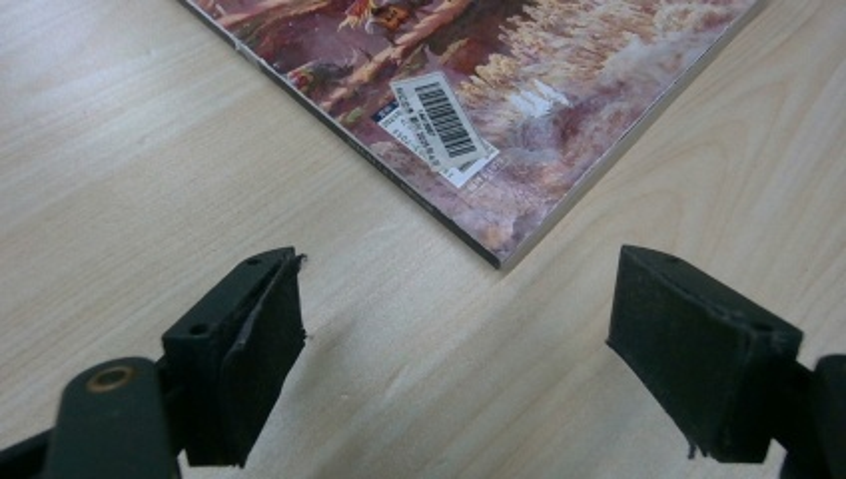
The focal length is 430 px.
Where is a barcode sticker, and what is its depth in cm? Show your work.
Location: (447, 138)
Opposite edges: (413, 131), (462, 108)
Span in the image = √((462 − 413)² + (131 − 108)²) = 54 px
True span ≈ 1.9 cm
Distance from the camera = focal length × true span / span in the image = 430 × 1.9 / 54 = 15.1 cm
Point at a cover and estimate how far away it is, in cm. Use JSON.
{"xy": [491, 96], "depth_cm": 14.7}
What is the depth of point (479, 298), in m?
0.121
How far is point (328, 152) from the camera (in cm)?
14.3
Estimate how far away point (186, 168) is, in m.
0.139
